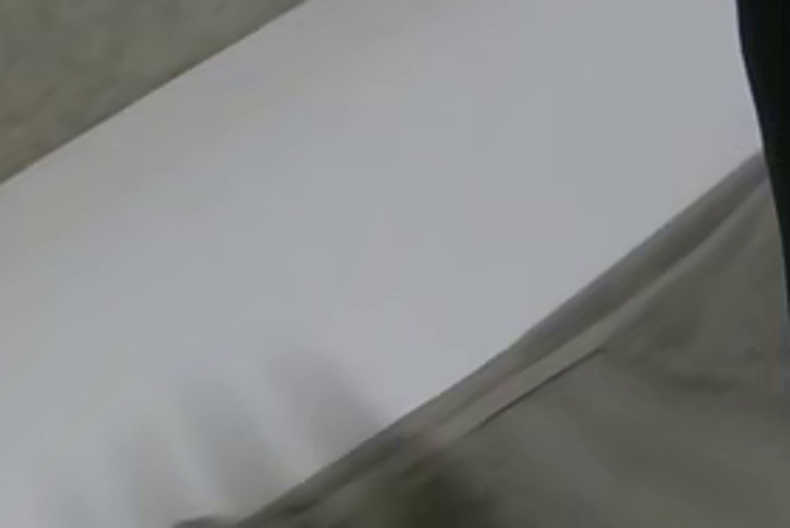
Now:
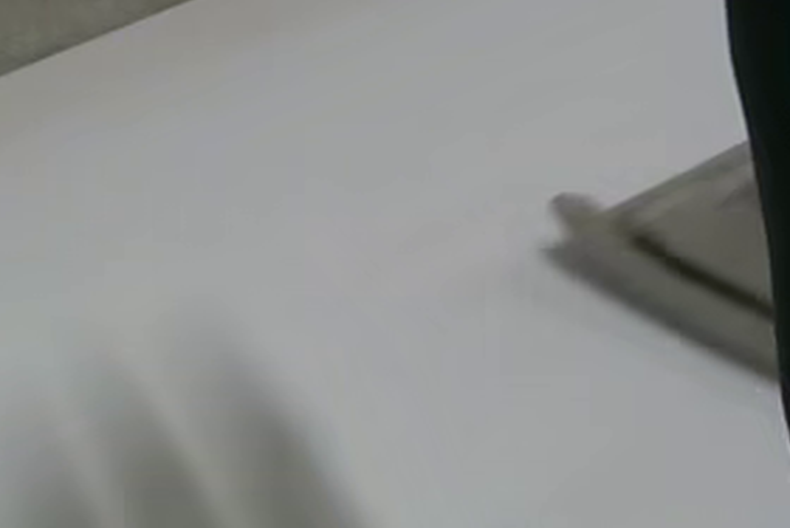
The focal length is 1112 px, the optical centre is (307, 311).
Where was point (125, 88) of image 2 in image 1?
[269, 97]
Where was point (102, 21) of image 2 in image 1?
[232, 30]
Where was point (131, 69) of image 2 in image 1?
[270, 76]
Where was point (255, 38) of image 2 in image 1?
[391, 27]
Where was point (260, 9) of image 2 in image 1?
out of view
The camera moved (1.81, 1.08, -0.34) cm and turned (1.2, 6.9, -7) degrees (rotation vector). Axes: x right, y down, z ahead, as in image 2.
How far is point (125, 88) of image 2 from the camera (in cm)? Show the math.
Same point in image 1: (269, 97)
Lens distortion: small
Corrected for the turn = (269, 97) rotated by (-1.2, -6.9, 7) degrees = (160, 108)
Parallax in x = 160 - 125 = 35 px
Pixels from centre = 160 - 307 = -147 px
Depth = (focal length × move right - pixels from centre × move ahead) / parallax = (1112 × 1.81 - (-147) × (-0.34)) / 35 = (2012.72 - 49.98) / 35 = 1962.74 / 35 = 56.1 cm
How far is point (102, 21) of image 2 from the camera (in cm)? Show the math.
Same point in image 1: (232, 30)
Lens distortion: small
Corrected for the turn = (232, 30) rotated by (-1.2, -6.9, 7) degrees = (131, 36)
Parallax in x = 131 - 102 = 29 px
Pixels from centre = 131 - 307 = -176 px
Depth = (focal length × move right - pixels from centre × move ahead) / parallax = (1112 × 1.81 - (-176) × (-0.34)) / 29 = (2012.72 - 59.84) / 29 = 1952.88 / 29 = 67.3 cm
